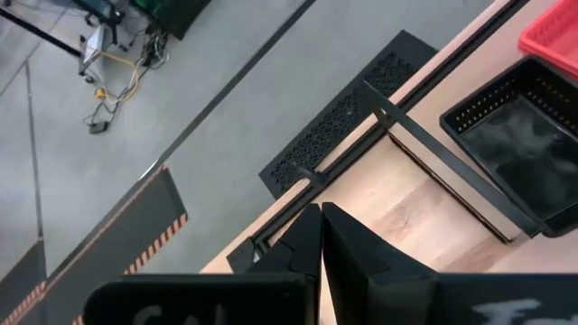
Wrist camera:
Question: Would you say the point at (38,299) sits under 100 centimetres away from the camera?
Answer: no

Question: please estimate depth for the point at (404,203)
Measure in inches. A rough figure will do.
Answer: 17 inches from the camera.

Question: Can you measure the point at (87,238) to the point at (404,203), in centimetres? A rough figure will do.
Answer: That's roughly 264 centimetres.

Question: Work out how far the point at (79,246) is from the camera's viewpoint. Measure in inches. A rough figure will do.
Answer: It's about 91 inches away.

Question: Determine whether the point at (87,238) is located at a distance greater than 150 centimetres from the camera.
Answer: yes

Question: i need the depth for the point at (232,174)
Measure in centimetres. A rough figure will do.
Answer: It's about 174 centimetres away.

